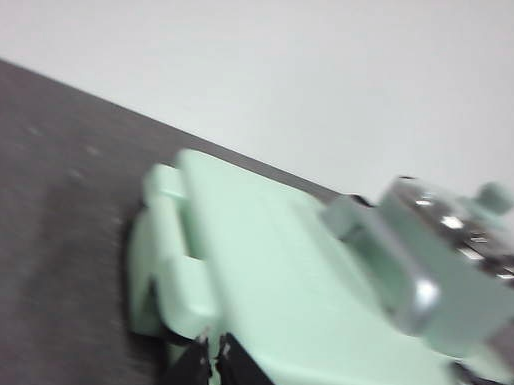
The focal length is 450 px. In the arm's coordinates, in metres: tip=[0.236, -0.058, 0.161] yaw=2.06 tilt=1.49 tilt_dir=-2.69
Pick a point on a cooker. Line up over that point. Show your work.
Cooker: pixel (287, 310)
Where the gripper would land: below the image
Gap right in the image ≈ 0.067 m
Gap up in the image ≈ 0.122 m
Image right, in the arm's axes = (cos(yaw), sin(yaw)) = (cos(2.06), sin(2.06)) = (-0.470, 0.883)
Image up, in the arm's axes = (-sin(yaw), cos(yaw)) = (-0.883, -0.470)
Move = gap right * image right + gap up * image up = 0.067 * (-0.470, 0.883) + 0.122 * (-0.883, -0.470) = (-0.139, 0.002) m
Target = tip + move = (0.236, -0.058) + (-0.139, 0.002) = (0.097, -0.056) m
Length of the move = sqrt((-0.139)^2 + 0.002^2) = 0.139 m
Lined up before moving (within 0.02 m)? 0.139 >= 0.02, so no
